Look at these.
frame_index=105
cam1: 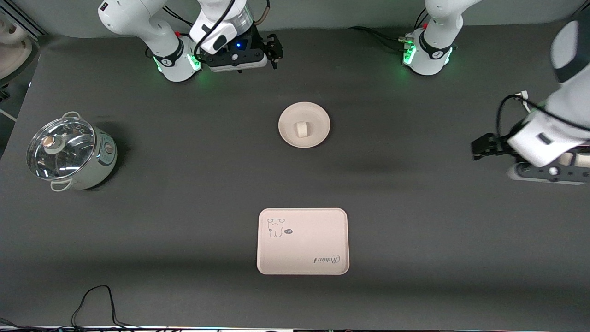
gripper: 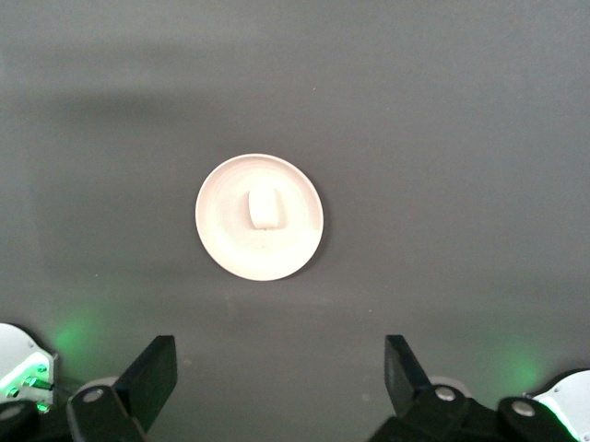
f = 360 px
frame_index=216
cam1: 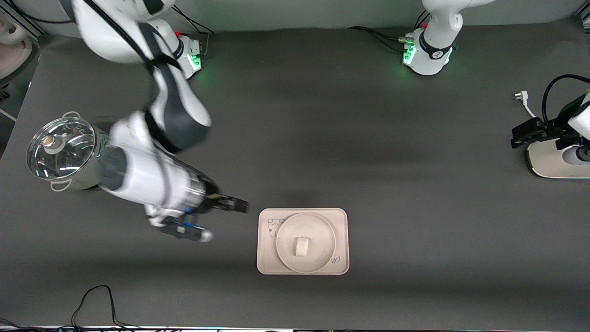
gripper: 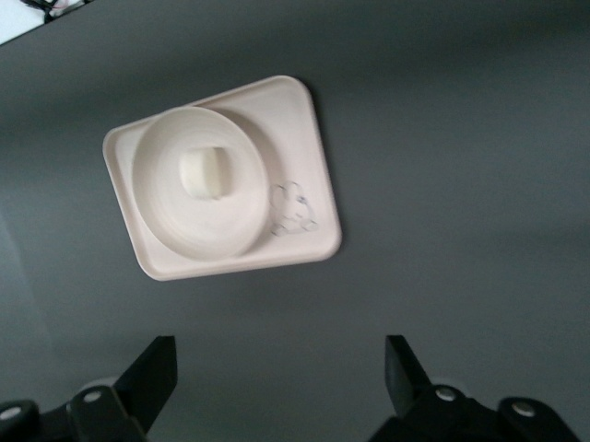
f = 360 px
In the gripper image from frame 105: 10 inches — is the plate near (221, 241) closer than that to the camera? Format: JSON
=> {"result": false}
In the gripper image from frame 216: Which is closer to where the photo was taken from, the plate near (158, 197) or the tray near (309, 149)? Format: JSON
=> {"result": "tray"}
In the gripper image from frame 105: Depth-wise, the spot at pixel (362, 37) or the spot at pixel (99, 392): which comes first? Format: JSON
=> {"result": "spot at pixel (99, 392)"}
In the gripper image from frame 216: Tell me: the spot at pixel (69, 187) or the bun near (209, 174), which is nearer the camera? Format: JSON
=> {"result": "bun near (209, 174)"}
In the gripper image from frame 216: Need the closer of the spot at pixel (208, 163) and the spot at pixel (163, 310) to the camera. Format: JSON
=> {"result": "spot at pixel (208, 163)"}
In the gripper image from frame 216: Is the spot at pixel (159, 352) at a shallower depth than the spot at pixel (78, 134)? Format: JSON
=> {"result": true}
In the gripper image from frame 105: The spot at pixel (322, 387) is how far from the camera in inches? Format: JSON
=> {"result_in": 24.5}
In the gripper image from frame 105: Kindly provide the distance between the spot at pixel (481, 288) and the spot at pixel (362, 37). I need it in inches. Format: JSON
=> {"result_in": 16.1}
